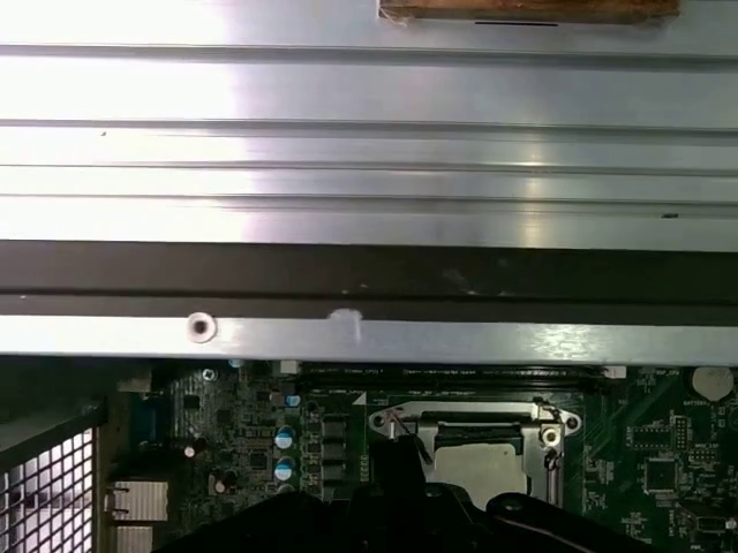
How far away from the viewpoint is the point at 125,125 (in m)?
0.245

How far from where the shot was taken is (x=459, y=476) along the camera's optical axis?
0.698 feet

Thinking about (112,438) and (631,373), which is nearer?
(112,438)

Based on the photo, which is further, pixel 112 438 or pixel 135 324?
pixel 112 438

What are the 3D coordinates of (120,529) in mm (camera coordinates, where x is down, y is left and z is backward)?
(105, 104, -191)

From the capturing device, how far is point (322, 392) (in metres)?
0.221

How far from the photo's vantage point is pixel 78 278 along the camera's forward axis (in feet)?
0.233

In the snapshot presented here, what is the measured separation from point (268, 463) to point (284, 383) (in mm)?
47

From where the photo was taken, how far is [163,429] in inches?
8.57

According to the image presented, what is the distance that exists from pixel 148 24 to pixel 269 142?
0.089 m

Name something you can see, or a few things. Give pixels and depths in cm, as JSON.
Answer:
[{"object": "cpu cover", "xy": [475, 466], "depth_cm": 21.3}]

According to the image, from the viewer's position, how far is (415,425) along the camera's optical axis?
0.708 ft

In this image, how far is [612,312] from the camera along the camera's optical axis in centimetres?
7.2

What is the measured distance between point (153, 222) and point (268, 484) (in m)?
0.150

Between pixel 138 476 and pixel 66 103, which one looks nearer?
pixel 138 476

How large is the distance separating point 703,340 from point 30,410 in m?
0.161

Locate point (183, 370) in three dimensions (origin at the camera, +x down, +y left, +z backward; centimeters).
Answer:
(4.3, 8.8, -22.0)

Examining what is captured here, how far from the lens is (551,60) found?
0.805 ft
